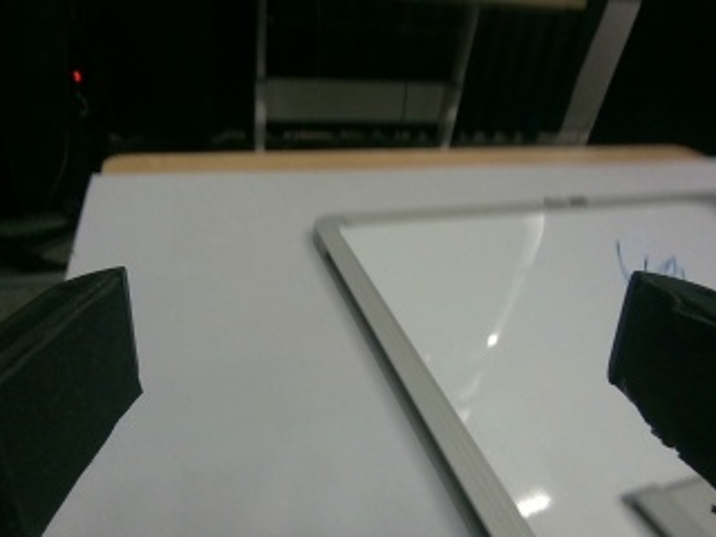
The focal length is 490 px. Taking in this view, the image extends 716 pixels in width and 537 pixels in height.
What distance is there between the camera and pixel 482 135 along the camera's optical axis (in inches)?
83.24

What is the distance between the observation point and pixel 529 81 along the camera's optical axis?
80.51 inches

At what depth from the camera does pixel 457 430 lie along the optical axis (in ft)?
0.73

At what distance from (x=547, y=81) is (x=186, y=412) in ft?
7.23

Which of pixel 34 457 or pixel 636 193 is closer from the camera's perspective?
pixel 34 457

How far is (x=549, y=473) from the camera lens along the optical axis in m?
0.22

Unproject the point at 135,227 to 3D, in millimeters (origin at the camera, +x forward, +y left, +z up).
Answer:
(349, 165, 31)

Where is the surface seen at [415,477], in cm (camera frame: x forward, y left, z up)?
(21.0, -2.4, -9.0)

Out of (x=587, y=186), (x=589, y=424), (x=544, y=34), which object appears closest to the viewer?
(x=589, y=424)

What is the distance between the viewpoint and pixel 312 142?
191.5 cm

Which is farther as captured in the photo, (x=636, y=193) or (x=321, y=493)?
(x=636, y=193)

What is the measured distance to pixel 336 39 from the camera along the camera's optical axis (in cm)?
174.3

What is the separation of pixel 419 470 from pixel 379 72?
183.5 cm

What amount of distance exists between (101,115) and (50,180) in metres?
0.76

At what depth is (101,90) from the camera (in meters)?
1.75

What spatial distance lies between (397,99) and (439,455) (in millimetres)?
1841

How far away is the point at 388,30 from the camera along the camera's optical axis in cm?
177.6

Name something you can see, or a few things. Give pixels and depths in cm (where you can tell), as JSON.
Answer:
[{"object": "silver-framed whiteboard", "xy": [390, 325], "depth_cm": 27.6}, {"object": "blue scribble", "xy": [663, 267]}]
